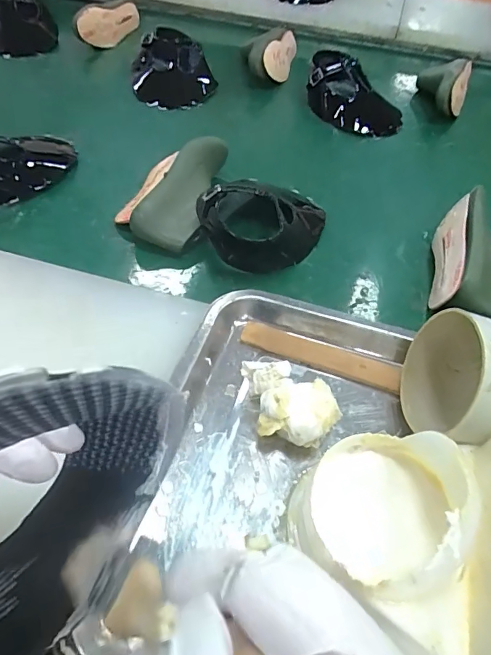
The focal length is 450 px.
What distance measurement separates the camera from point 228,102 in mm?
754

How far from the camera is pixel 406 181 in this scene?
0.629 m

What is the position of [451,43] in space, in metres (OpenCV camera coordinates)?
(0.397, -0.547, 0.853)

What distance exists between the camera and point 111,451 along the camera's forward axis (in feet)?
0.734

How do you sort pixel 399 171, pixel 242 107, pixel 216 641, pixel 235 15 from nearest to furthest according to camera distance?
pixel 216 641 < pixel 399 171 < pixel 242 107 < pixel 235 15

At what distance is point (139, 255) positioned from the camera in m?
0.528

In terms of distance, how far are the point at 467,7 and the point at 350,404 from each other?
38.65 inches

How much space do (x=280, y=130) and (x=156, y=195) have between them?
304 mm

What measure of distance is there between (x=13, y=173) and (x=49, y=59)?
0.431 m

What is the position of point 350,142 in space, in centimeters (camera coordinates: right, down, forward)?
(16.2, -28.7, 69.1)

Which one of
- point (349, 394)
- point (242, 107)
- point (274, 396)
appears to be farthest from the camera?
point (242, 107)

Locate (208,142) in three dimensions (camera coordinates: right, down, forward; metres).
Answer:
(-0.046, -0.231, 0.560)

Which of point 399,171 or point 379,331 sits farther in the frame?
point 399,171

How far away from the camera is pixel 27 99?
91.4 cm

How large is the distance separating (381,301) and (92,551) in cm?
40.8

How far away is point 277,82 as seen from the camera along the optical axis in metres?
0.782

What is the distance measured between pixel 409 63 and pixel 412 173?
1.358ft

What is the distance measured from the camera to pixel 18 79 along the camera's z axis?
895 mm

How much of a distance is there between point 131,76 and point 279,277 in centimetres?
53.3

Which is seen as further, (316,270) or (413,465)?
(316,270)

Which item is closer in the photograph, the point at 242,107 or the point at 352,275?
the point at 352,275

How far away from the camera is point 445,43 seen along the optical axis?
857 millimetres

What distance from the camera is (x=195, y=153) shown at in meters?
0.543
